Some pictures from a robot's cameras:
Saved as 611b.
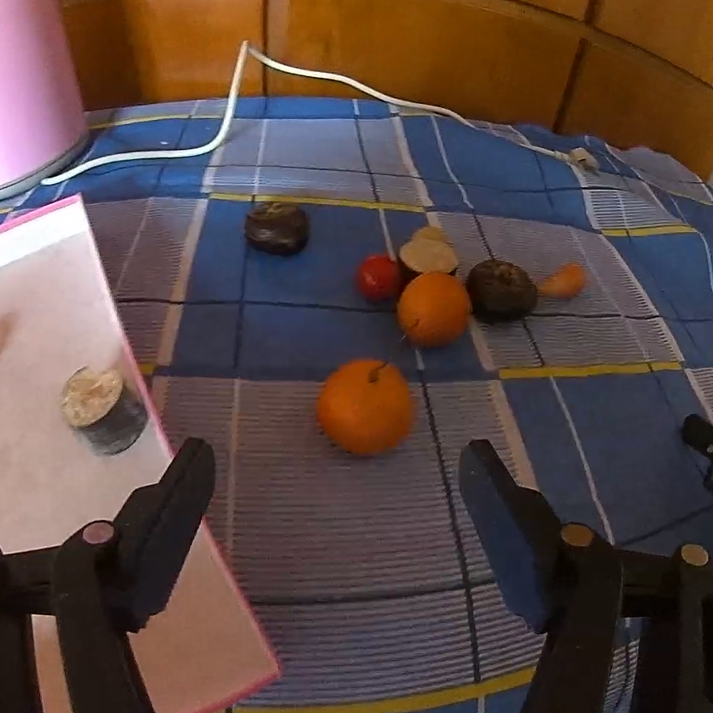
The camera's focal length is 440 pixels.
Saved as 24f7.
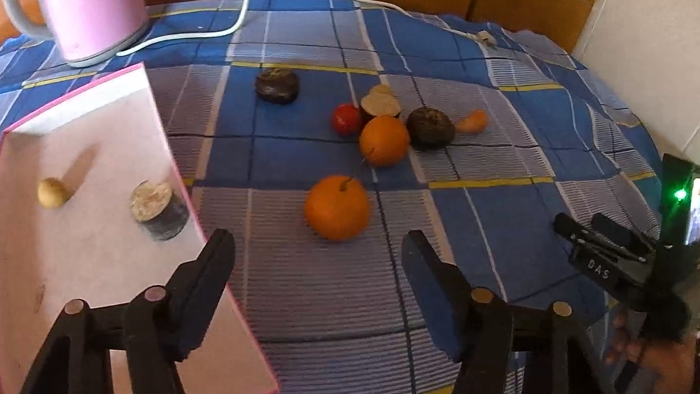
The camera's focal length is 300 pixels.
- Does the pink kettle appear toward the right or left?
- left
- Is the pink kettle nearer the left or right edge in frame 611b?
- left
